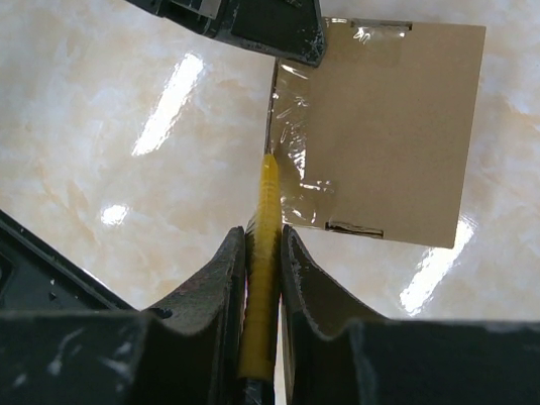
Comparing the thin yellow ridged blade with the box, the nearer to the camera is the thin yellow ridged blade.
Measured across, the box comes to 4 in.
